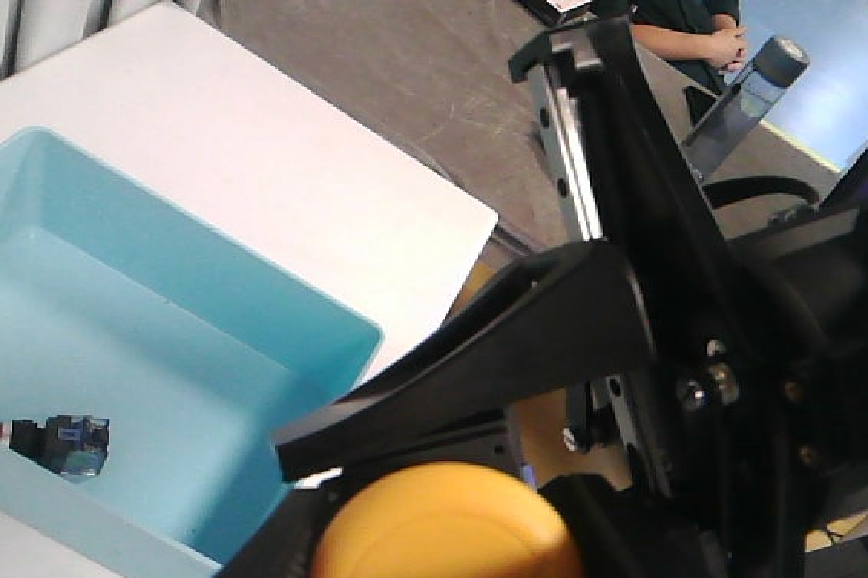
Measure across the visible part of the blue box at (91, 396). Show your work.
Real size ≈ 25.1 cm
Edges: (19, 519), (196, 220)
Size in pixels = √((196 − 19)² + (519 − 220)²) = 347 px
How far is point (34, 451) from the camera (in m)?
0.505
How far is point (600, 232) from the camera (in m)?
0.165
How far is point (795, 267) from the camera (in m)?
0.153
